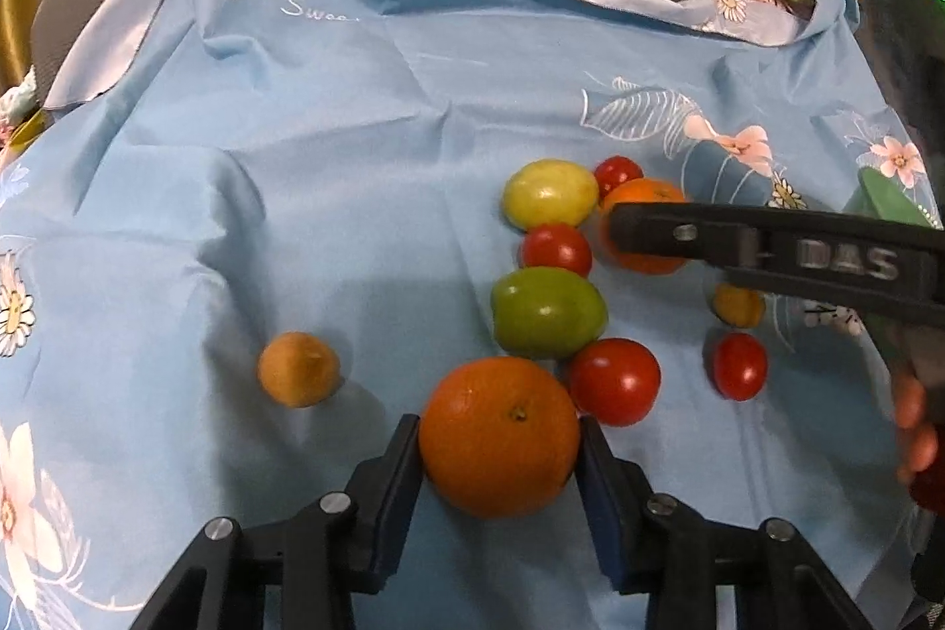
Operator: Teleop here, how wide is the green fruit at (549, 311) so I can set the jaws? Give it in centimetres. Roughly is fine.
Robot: 4 centimetres
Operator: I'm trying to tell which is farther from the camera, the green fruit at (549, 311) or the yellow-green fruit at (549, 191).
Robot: the yellow-green fruit
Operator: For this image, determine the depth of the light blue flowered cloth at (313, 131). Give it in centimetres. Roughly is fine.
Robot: 16 centimetres
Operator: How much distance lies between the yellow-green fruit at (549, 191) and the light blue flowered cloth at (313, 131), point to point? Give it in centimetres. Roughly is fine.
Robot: 11 centimetres
